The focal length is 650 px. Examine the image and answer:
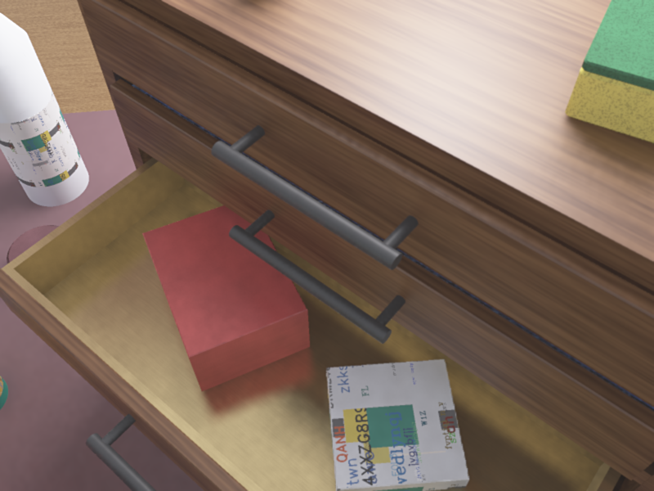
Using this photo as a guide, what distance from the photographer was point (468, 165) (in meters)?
0.34

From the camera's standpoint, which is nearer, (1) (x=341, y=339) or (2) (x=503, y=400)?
(2) (x=503, y=400)

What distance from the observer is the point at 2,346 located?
779mm

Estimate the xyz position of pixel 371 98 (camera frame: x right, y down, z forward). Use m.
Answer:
(0.025, -0.083, 0.369)

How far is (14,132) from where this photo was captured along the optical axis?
800 mm

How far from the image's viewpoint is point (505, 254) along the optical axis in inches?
13.60

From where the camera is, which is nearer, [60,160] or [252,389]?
[252,389]

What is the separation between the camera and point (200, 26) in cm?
41.9

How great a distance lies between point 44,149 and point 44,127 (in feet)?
0.11

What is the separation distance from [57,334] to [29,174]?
1.443 feet

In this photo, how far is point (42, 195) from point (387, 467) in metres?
0.65

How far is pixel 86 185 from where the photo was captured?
0.93 meters

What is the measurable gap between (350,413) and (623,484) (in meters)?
0.21

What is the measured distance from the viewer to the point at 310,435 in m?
0.51

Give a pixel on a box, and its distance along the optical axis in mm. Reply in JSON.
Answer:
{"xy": [395, 428], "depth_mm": 493}

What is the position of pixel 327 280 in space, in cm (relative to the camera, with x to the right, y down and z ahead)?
(0.0, 3.2, 59.9)

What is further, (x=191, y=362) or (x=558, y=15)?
(x=191, y=362)

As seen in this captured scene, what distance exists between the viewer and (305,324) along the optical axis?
0.53m
